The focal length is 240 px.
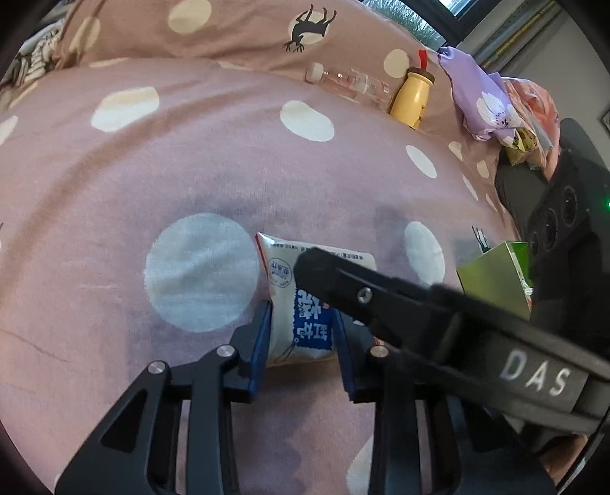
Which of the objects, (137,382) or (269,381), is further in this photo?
(269,381)

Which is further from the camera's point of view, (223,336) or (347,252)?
(347,252)

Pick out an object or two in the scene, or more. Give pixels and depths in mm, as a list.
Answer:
- dotted bedspread (343,171): 215 mm
- snack packet (300,316): 115 mm

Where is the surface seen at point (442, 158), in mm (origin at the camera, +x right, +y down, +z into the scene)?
(282, -187, 397)

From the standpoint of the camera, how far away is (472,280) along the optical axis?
8.38 inches

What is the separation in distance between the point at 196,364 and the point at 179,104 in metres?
0.21

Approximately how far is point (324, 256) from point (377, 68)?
0.46 metres

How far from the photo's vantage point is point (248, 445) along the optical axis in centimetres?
8.7

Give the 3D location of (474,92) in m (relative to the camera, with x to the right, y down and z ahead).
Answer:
(0.414, -0.384, 0.358)

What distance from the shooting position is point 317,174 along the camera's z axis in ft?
0.64

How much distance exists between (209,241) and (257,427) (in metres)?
0.11

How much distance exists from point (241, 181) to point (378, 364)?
0.472ft

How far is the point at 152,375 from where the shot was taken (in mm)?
60

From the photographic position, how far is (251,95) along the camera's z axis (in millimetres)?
212

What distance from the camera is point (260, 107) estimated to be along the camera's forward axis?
208mm

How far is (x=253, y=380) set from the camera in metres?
0.07

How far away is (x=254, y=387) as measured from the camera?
69 mm
